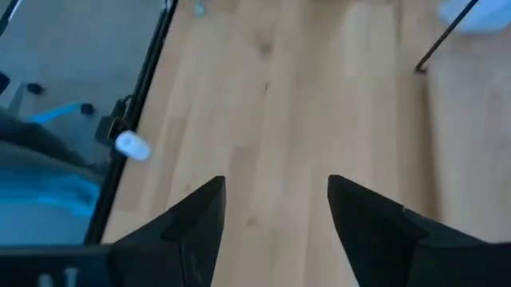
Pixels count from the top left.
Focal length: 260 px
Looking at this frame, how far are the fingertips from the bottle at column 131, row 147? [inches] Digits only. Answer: 14.9
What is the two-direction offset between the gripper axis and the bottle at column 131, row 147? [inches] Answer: left: 8.4, then down: 4.0
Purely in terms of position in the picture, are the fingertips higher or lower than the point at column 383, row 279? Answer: higher
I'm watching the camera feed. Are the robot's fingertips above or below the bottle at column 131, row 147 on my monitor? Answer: below
